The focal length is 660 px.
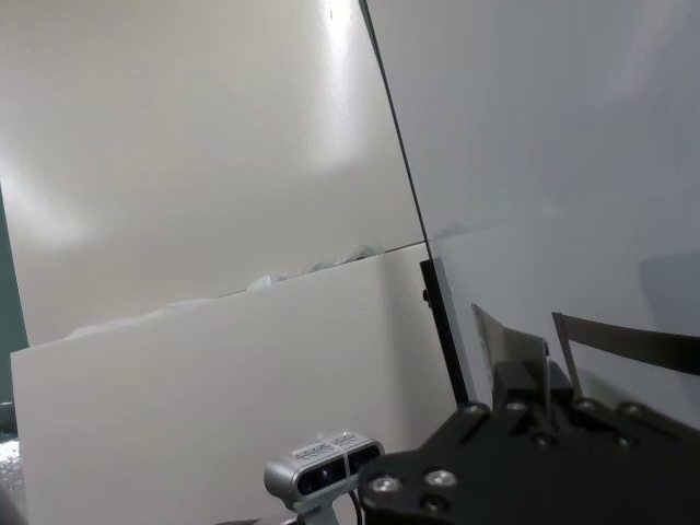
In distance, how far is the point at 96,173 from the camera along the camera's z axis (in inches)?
53.13

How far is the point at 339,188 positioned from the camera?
1.293 meters

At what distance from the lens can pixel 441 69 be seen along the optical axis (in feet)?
1.914

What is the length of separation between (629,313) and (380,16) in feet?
2.067

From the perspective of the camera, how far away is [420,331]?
1097 mm

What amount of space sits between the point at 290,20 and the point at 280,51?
7.6cm

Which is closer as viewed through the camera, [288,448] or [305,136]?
[288,448]

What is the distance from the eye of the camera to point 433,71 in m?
0.616

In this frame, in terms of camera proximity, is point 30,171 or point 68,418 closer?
point 68,418

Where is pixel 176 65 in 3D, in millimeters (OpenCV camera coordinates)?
(-377, -426, 1376)

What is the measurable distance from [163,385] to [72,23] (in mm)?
824

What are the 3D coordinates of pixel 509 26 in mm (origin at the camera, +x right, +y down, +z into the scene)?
(87, -143, 390)

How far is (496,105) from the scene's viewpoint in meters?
0.449

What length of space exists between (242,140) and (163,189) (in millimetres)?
185

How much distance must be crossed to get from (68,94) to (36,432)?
69.4 centimetres

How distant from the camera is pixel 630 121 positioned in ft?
0.894

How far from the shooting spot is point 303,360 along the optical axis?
1.107 metres

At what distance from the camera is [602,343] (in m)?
0.360

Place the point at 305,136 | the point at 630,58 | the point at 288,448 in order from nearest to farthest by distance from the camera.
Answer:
the point at 630,58, the point at 288,448, the point at 305,136

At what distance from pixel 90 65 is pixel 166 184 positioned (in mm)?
317

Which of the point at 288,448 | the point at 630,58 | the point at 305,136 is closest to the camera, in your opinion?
the point at 630,58

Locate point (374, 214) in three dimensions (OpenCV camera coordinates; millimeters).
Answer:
(29, -109, 1276)

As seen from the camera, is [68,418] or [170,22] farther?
[170,22]
